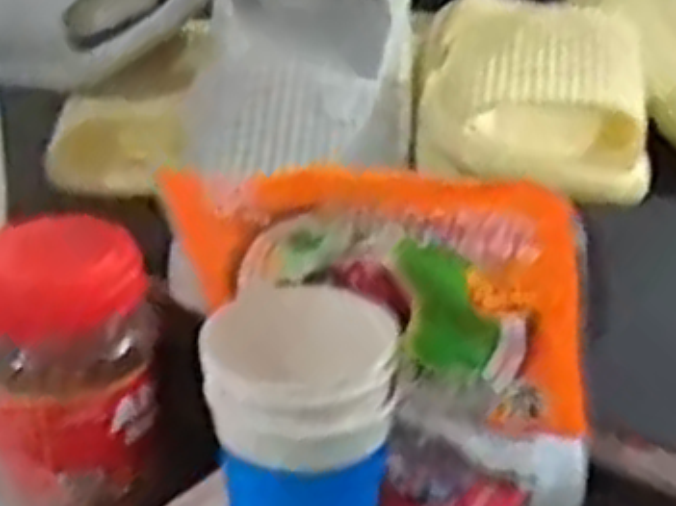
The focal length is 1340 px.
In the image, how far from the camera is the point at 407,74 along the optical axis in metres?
0.757

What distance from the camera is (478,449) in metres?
0.551

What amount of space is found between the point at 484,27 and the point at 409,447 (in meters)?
0.274

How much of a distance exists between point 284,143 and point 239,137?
0.023 m

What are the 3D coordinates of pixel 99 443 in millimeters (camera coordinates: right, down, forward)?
(-114, 91, 639)

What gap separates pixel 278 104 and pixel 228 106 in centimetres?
2.6

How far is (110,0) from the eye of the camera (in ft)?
2.534

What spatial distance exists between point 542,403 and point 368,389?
7.5 centimetres

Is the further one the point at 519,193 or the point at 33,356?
the point at 33,356

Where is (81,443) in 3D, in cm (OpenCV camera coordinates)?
(-12.3, 9.1, 63.8)

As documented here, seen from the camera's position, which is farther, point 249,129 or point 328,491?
point 249,129

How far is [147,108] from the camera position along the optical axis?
79.2 centimetres

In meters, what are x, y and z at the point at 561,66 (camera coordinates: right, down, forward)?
(0.108, -0.091, 0.653)

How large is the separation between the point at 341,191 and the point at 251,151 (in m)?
0.196

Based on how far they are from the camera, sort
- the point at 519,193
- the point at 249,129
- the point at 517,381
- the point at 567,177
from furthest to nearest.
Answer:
the point at 249,129 > the point at 567,177 > the point at 517,381 > the point at 519,193

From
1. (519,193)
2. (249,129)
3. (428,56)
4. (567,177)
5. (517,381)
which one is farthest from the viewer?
(428,56)

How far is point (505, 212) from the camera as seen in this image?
1.552 ft

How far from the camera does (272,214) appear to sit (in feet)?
1.723

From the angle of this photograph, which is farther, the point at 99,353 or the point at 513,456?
the point at 99,353

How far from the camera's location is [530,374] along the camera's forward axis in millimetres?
511

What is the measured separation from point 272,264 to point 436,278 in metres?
0.077

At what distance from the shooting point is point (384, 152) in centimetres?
70.9

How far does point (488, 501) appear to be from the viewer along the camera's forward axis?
21.13 inches
